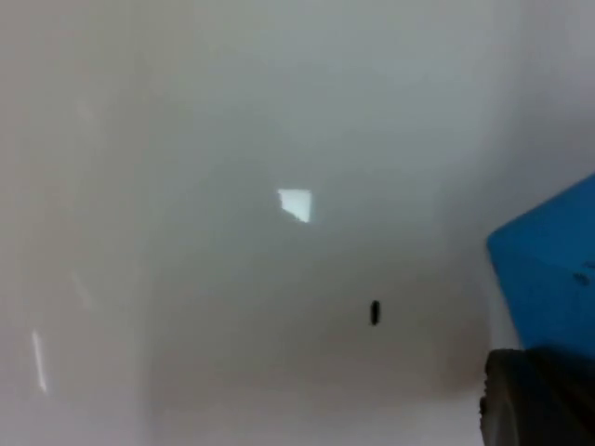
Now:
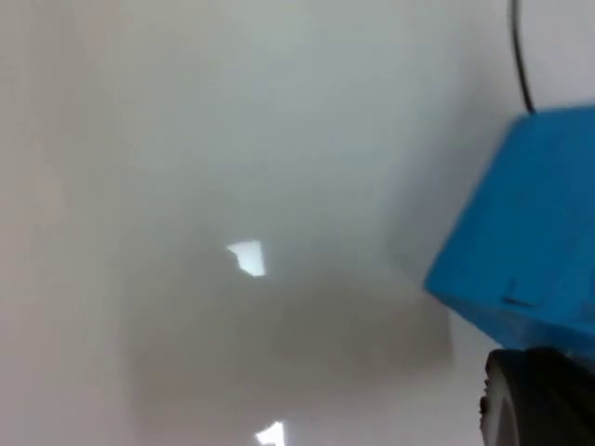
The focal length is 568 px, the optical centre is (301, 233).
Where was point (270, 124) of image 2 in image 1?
out of view
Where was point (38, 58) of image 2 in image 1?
out of view
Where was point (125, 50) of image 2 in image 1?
out of view
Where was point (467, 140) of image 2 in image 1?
out of view
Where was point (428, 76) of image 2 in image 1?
out of view
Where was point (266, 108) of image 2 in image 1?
out of view
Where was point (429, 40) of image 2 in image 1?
out of view
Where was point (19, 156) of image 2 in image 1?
out of view
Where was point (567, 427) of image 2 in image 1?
on the gripper
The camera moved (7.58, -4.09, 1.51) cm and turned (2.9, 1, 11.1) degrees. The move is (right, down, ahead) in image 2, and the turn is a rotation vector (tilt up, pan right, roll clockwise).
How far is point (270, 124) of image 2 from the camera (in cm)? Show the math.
Match in image 1: out of view, so can't triangulate
Depth by eye ≈ 14.1 cm
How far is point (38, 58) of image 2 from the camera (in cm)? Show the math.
Match in image 1: out of view, so can't triangulate
Depth by eye ≈ 12.1 cm
